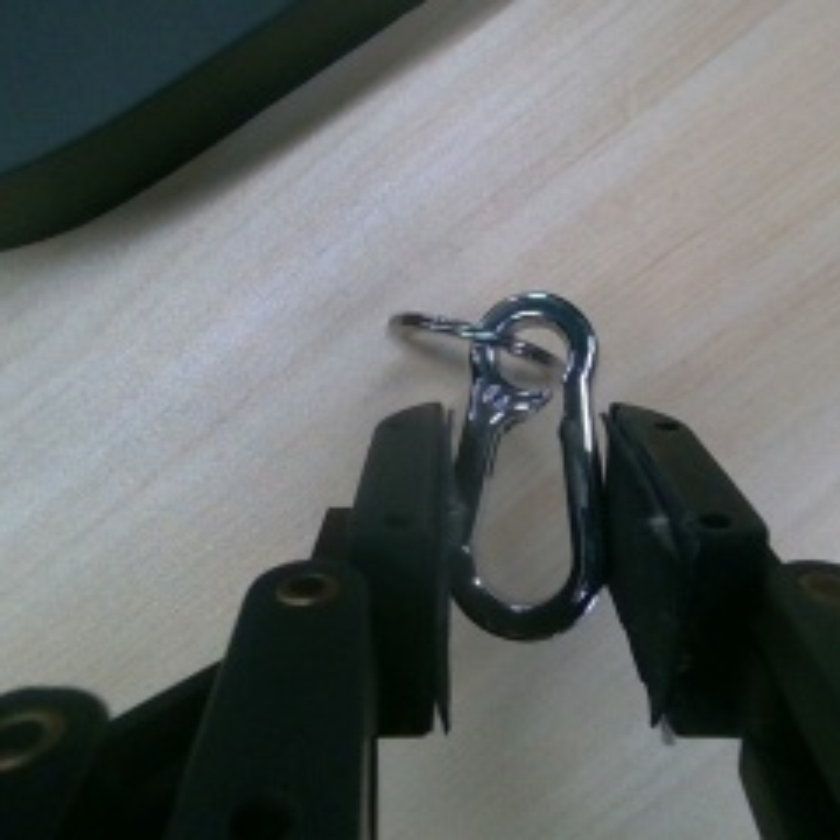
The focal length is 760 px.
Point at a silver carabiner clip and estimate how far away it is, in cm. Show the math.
Position in the image: (502, 404)
Opposite edges: (490, 310), (561, 631)
Apparent size = √((561 - 490)² + (631 - 310)²) = 329 px
Real size ≈ 4.8 cm
Depth = focal length · real size / apparent size = 760 · 4.8 / 329 = 11.1 cm
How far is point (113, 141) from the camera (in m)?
0.114
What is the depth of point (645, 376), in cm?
14.8
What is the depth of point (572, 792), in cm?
14.7
